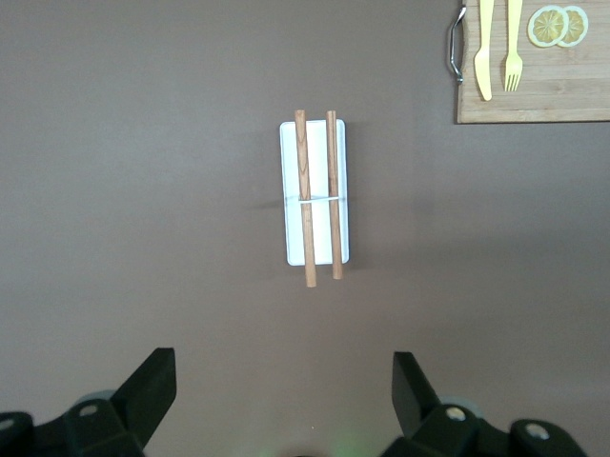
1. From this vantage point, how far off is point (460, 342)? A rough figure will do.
67 centimeters
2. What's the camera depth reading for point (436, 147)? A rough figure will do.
61 centimeters
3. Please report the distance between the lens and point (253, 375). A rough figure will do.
68 centimeters
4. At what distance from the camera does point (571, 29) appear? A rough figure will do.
58 centimeters
